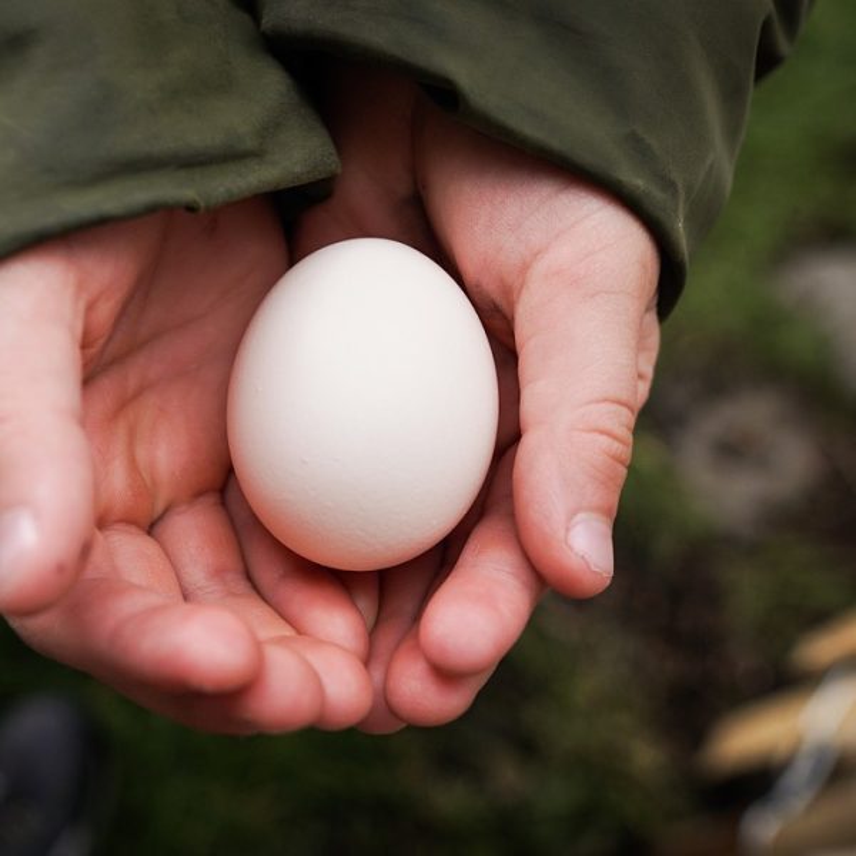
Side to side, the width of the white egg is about 0.045 meters.
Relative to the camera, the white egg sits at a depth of 0.278 meters.
